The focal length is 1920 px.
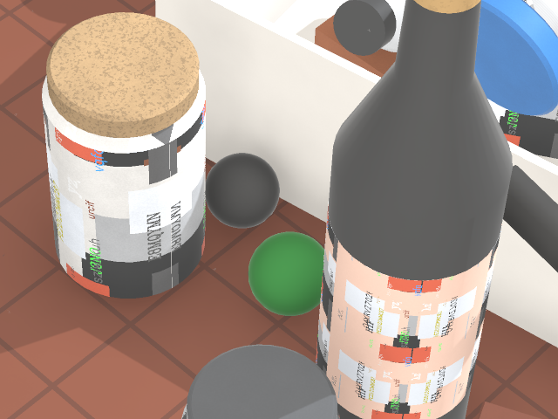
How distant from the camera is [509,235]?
37.07 inches

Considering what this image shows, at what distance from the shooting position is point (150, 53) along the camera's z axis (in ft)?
2.987

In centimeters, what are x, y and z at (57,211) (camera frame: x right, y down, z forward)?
(-11.0, 0.1, 95.9)

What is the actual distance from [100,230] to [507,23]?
22.2 centimetres

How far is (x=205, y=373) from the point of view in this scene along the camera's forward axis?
32.92 inches

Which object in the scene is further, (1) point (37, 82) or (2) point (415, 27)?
(1) point (37, 82)

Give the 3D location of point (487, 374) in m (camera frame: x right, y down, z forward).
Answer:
(0.105, 0.083, 0.965)

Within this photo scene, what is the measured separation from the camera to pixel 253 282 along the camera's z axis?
0.966 metres

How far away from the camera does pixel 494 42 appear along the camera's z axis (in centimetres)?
92.9

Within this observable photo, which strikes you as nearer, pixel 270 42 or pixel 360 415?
pixel 360 415

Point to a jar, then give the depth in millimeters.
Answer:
(125, 154), 896 millimeters

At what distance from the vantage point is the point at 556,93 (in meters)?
0.926

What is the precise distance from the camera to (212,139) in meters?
1.038

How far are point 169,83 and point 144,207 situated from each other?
0.067 metres

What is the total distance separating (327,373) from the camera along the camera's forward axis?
898 millimetres

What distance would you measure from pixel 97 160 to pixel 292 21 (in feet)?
0.827

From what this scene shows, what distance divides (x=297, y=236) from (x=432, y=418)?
12.5 centimetres
